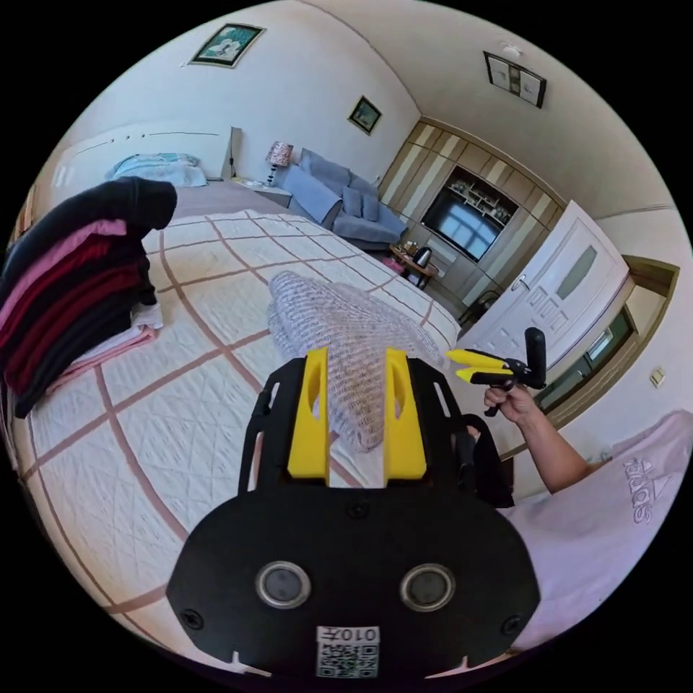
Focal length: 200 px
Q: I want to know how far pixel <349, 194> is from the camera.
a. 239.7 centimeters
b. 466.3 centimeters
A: a. 239.7 centimeters
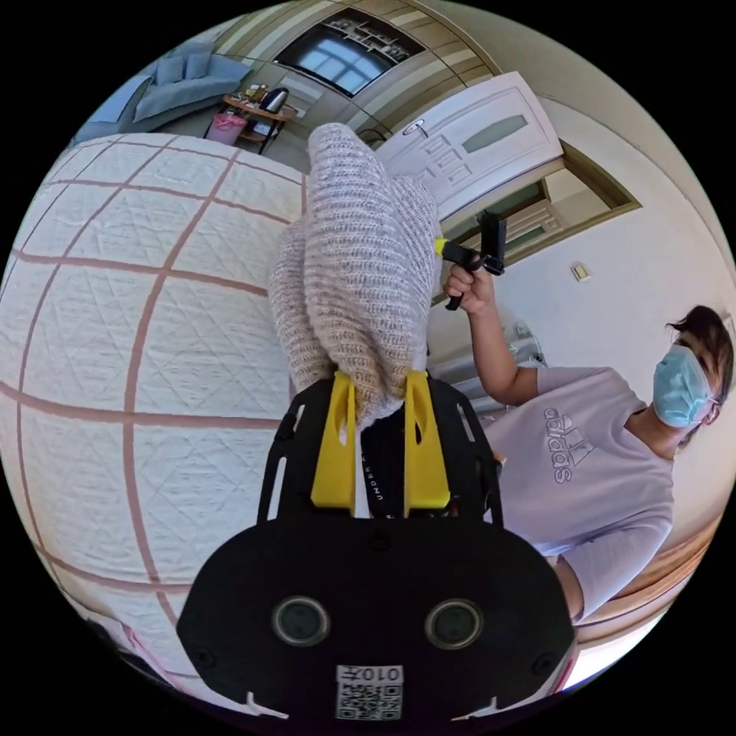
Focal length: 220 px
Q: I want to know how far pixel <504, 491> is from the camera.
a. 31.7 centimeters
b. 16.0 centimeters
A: a. 31.7 centimeters
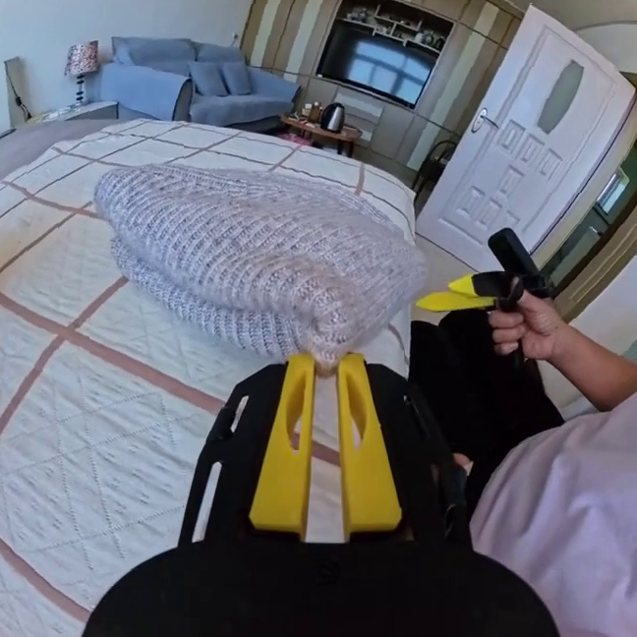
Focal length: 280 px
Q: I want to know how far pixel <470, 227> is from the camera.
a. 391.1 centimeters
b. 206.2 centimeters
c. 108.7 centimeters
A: b. 206.2 centimeters
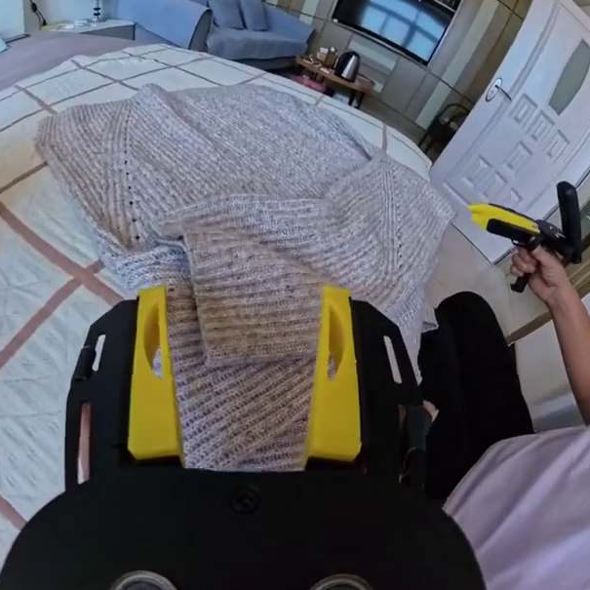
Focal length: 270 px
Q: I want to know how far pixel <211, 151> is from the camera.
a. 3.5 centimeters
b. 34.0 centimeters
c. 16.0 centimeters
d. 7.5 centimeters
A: b. 34.0 centimeters
